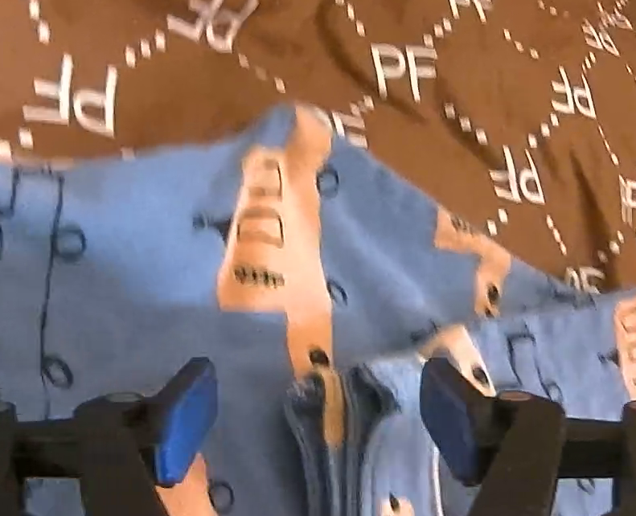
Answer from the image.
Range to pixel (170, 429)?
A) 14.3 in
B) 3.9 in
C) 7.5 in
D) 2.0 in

B

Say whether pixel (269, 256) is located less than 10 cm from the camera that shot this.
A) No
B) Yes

A

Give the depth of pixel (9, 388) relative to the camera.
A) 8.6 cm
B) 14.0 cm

B

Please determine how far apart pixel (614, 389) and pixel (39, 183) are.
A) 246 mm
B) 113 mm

A

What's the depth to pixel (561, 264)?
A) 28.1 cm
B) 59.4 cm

A

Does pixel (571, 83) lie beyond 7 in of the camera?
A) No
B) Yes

B

